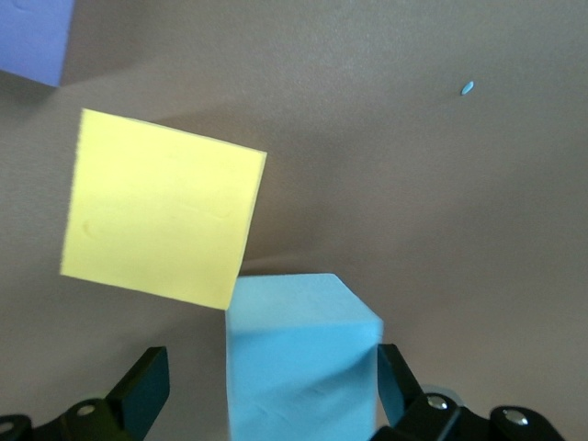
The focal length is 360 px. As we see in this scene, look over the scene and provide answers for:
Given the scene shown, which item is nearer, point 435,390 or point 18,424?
point 18,424

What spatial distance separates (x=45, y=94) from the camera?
0.551 ft

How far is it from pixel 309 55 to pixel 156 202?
10.4 cm

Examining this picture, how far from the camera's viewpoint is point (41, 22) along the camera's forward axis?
147mm

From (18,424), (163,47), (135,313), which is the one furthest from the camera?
(135,313)

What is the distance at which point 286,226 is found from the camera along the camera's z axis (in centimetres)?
18.7

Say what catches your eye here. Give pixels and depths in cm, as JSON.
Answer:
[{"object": "blue block", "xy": [299, 355], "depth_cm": 13.7}]

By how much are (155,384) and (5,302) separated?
4.41 inches

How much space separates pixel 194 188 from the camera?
123 mm

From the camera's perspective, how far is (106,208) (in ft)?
0.404

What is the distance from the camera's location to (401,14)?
17.0 cm

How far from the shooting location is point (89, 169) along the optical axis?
0.120 meters

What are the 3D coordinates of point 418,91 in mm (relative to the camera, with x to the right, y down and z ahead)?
(61, -66, 178)

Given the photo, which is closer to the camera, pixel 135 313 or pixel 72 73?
pixel 72 73

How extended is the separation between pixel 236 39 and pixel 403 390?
16.4cm

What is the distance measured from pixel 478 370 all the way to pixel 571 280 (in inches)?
2.96

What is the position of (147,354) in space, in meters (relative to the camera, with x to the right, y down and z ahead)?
(-0.059, 0.052, 0.140)

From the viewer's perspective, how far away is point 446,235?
0.193 metres
